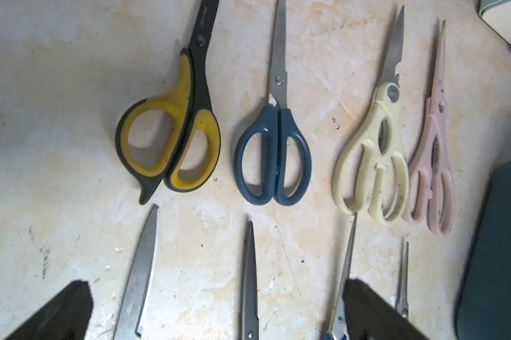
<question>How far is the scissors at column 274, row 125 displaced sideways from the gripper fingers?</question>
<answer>Right by 40 millimetres.</answer>
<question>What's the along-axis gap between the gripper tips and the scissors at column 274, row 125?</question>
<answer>~121 millimetres.</answer>
